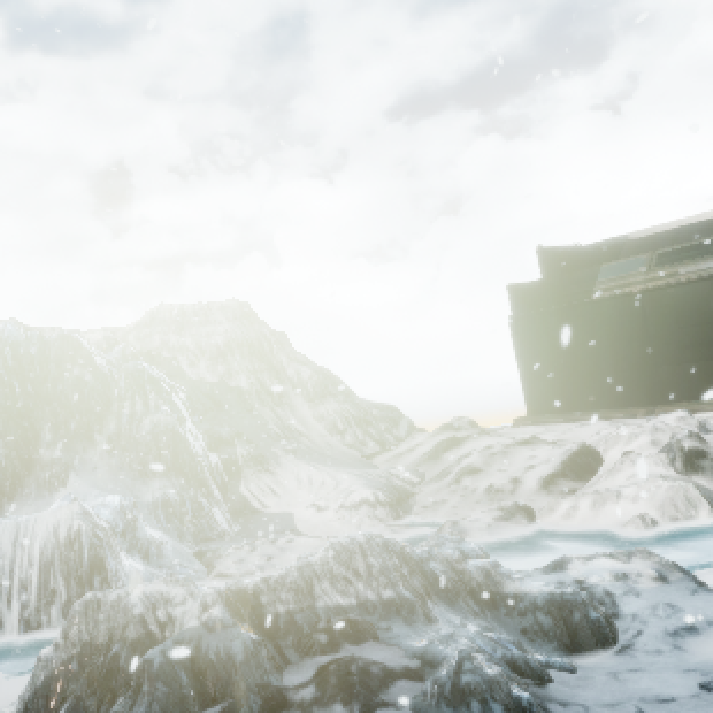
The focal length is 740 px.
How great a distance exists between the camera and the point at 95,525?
10262 mm

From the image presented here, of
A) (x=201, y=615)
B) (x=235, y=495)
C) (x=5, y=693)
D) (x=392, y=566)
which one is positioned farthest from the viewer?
(x=235, y=495)

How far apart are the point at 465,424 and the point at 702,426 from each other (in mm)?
5711

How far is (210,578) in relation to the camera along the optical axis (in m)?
11.0

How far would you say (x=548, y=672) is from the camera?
6.02 m

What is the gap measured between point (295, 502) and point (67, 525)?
5.58 meters

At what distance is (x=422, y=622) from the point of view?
6.29 meters

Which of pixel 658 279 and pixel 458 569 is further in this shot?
pixel 658 279

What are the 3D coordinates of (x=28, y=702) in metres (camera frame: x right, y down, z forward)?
(-2.61, 2.72, 5.69)

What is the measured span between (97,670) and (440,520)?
8.71 metres

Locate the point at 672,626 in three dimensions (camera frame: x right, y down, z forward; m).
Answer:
(2.59, 2.27, 7.08)

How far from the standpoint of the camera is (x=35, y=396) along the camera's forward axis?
1569 cm

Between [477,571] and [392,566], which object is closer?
[392,566]

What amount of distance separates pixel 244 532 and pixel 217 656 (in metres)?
8.79

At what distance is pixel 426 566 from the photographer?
7.22 metres

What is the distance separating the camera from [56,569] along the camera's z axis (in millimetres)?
9674

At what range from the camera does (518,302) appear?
21.6 m

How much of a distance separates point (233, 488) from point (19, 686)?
8.10 meters

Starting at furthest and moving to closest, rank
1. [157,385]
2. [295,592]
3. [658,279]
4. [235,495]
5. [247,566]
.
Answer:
[658,279] → [157,385] → [235,495] → [247,566] → [295,592]

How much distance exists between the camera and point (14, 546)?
10.1m

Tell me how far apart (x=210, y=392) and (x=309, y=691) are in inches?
559

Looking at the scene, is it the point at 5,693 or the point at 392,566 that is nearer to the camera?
the point at 392,566

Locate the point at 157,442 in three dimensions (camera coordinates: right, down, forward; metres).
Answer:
(-4.20, 1.79, 15.00)
